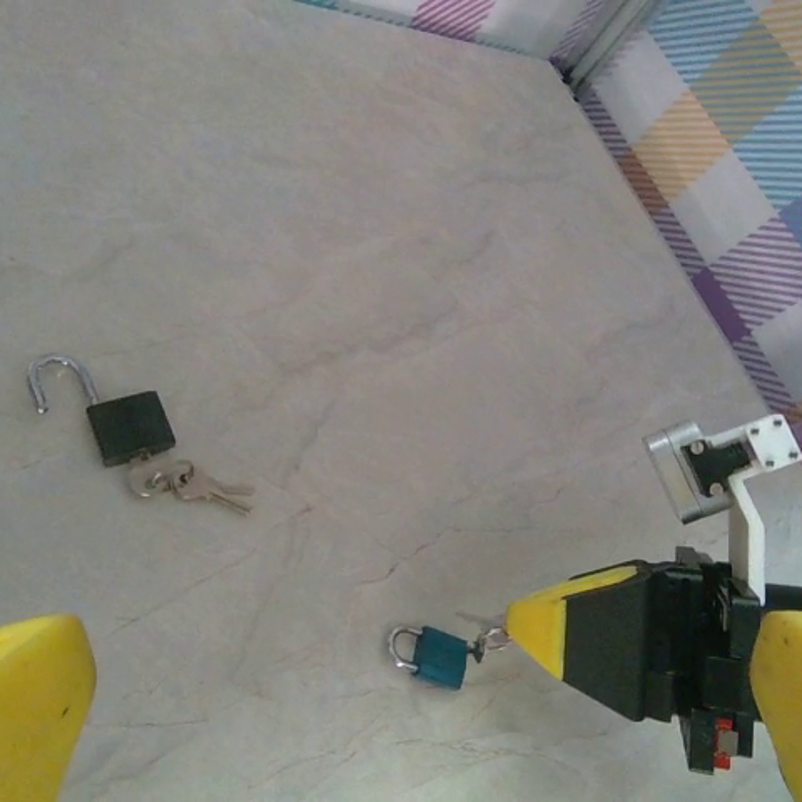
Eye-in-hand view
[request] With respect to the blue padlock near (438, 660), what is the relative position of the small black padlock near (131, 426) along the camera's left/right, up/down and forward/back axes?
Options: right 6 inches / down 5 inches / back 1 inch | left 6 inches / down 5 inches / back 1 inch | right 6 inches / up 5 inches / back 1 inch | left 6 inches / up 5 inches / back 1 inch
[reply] left 6 inches / up 5 inches / back 1 inch
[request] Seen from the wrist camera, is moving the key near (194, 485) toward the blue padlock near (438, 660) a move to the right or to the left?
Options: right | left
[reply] right
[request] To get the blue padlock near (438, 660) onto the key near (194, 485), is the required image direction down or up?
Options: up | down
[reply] up
